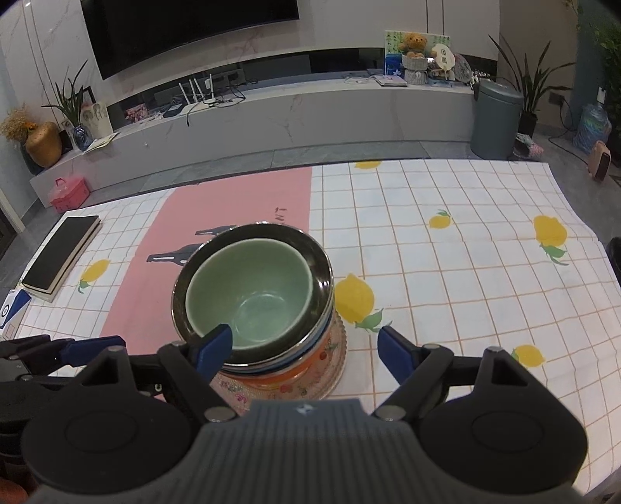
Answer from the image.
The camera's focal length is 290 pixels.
Prompt: The checked lemon tablecloth @ x=466, y=271 closer than 20cm to the lens? Yes or no?
Response: no

Prompt: Estimate the distance between the camera and the surface at x=342, y=390. I need it in cm.
Response: about 26.5cm

Prompt: Nearer to camera: the surface at x=444, y=464, or the steel bowl @ x=318, y=255?
Response: the surface at x=444, y=464

Prompt: Checking: how far is the green bowl @ x=252, y=291 from my camera right now in cm?
Response: about 20.5cm

Prompt: So how far away from us is the grey bin @ x=497, y=116 in this picture in cm?
Response: about 103.5cm

Prompt: Tell me if the black book @ x=62, y=255 is nearer to the camera than 90cm. Yes or no?
Response: yes

Prompt: What's the 3D distance the grey bin @ x=497, y=116 to the green bowl @ x=252, y=291 in cm?
Response: about 144.3cm

